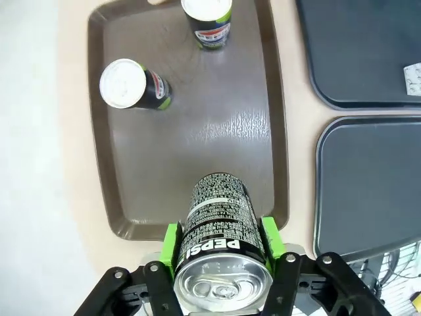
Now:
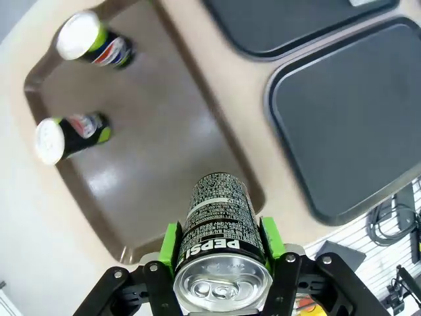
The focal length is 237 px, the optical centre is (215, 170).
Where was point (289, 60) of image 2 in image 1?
[349, 115]
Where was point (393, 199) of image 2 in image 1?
[364, 263]
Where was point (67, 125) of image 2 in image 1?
[149, 77]
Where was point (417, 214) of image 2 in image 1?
[378, 282]
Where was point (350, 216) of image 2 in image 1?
hidden
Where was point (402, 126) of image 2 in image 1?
[404, 203]
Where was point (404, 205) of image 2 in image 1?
[371, 270]
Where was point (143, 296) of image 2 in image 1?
on the gripper
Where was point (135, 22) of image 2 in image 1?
[238, 17]
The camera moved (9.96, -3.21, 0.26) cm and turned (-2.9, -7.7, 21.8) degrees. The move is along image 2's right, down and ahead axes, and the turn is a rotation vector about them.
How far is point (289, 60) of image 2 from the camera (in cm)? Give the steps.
In image 1: (349, 115)
Lens distortion: too large to triangulate
Depth ~ 29.5 cm
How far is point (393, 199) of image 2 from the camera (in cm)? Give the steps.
In image 1: (364, 263)
Lens distortion: too large to triangulate
Depth ~ 48.7 cm
